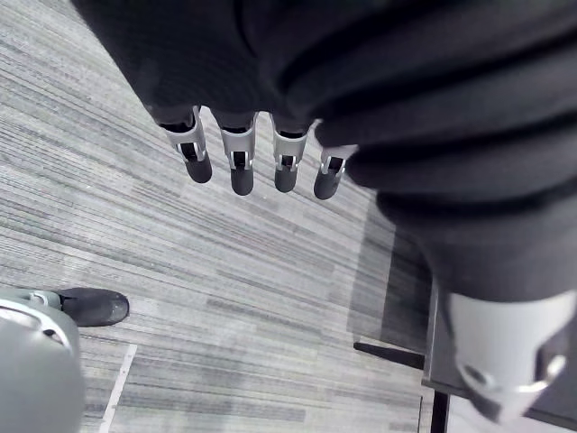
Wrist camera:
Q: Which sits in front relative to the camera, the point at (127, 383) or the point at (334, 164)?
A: The point at (334, 164).
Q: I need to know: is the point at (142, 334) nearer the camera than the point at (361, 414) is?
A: Yes.
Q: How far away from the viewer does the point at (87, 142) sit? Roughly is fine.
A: Approximately 53 centimetres.
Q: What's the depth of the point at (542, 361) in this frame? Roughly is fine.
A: Approximately 8 centimetres.
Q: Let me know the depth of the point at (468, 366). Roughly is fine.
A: Approximately 9 centimetres.
